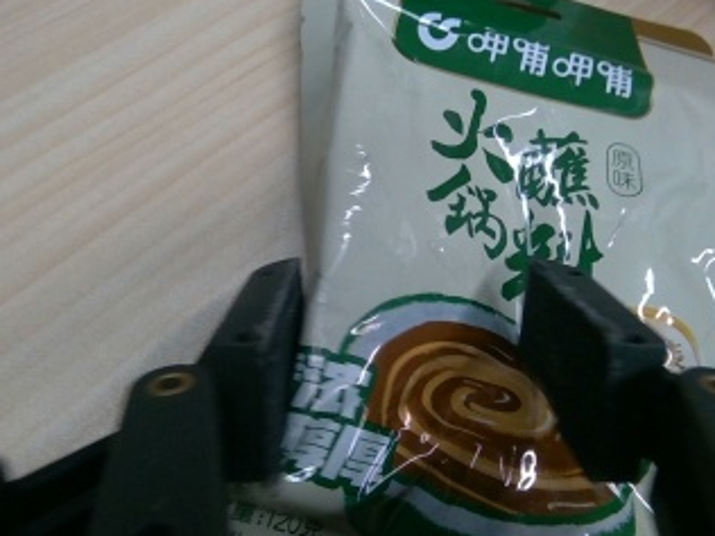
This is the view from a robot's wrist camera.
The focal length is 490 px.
Estimate the distance between the camera and the flat green-and-cream sauce packet at (526, 222). Use centimetres.
10.0 centimeters
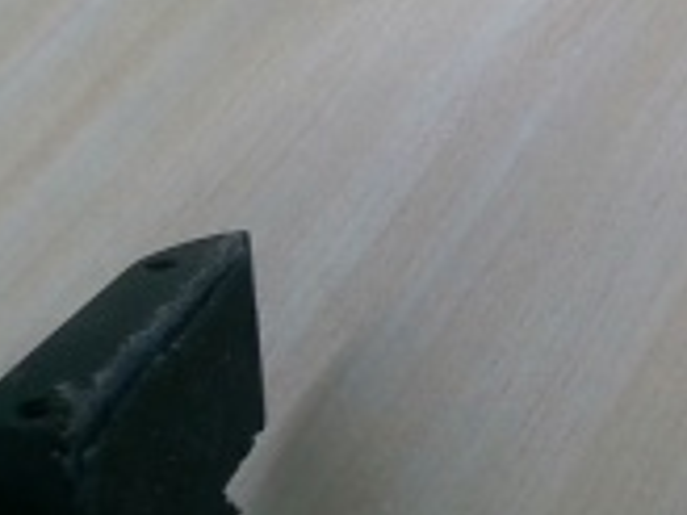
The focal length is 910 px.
Estimate the distance between the camera and the spot at (23, 169). Use centimetres.
13.7 centimeters
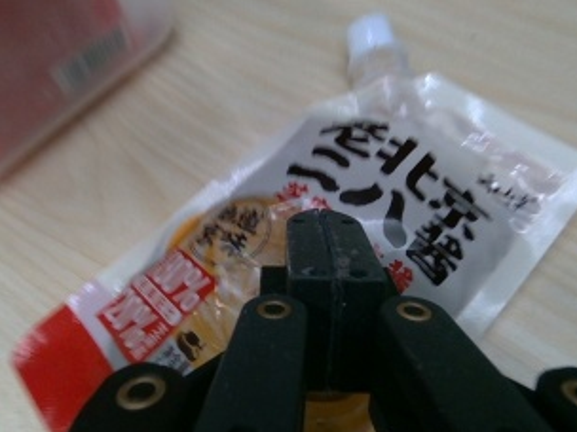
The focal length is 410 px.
Estimate the distance between the camera and the spouted pouch at (429, 192). Use centimetres.
12.8 centimeters
